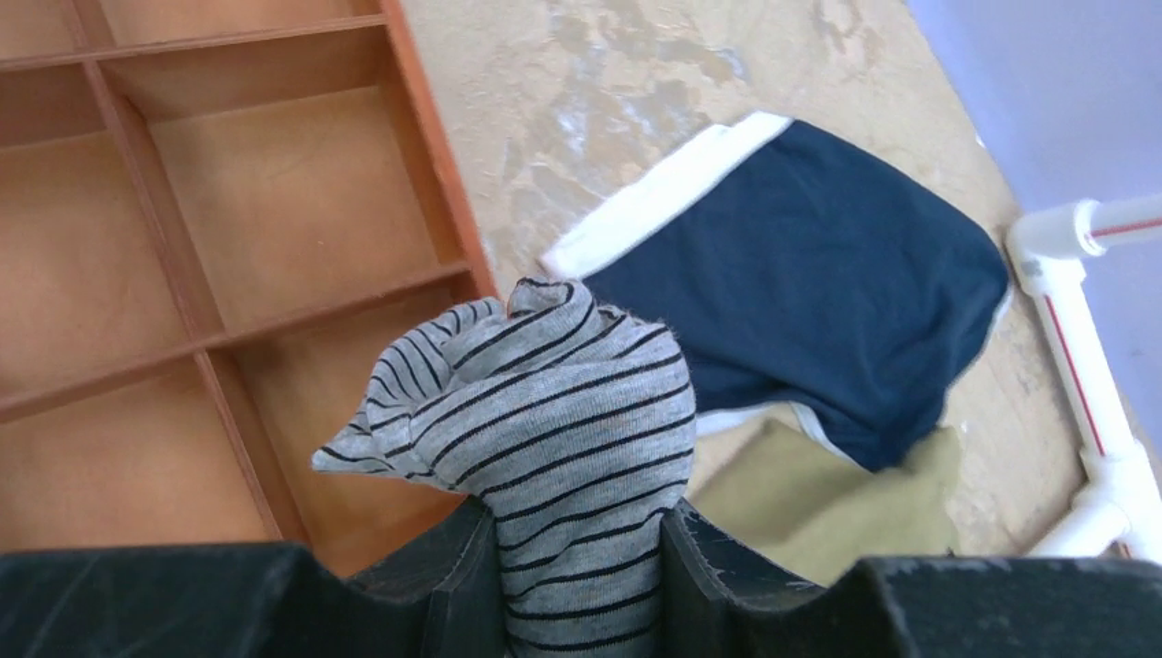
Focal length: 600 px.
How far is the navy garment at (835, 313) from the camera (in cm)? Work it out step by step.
Actual size ≈ 17.2 cm
Edge pixels: (718, 186), (935, 422)
Size in pixels = √((935 − 718)² + (422 − 186)²) = 321 px
Distance from the camera = focal length × actual size / size in pixels = 600 × 17.2 / 321 = 32.1 cm
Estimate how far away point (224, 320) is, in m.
0.212
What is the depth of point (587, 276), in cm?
25.7
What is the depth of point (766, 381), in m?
0.295
